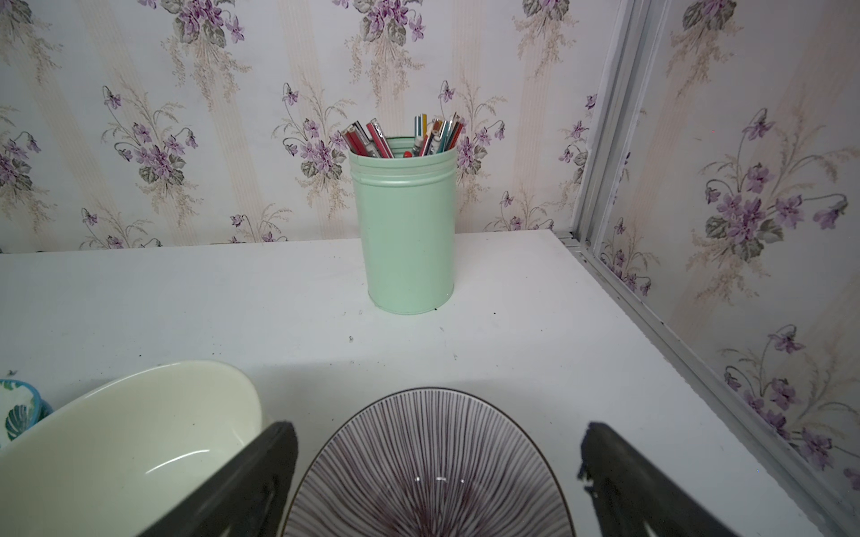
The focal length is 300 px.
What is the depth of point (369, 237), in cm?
30.0
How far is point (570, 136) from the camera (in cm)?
47.0
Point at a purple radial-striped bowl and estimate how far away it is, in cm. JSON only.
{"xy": [431, 466], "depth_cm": 16.8}
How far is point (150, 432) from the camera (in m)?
0.16
